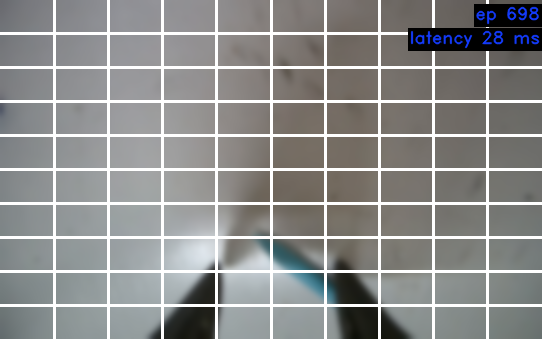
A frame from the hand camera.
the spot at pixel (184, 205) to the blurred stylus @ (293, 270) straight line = 0.06 m
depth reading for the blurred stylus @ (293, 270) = 0.09 m
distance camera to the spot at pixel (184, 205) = 0.09 m
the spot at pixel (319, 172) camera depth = 0.08 m
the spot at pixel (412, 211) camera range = 0.08 m
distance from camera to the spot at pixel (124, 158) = 0.09 m
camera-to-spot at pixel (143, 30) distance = 0.07 m
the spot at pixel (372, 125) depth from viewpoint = 0.08 m
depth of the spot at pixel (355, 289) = 0.08 m
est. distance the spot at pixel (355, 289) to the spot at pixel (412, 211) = 0.04 m
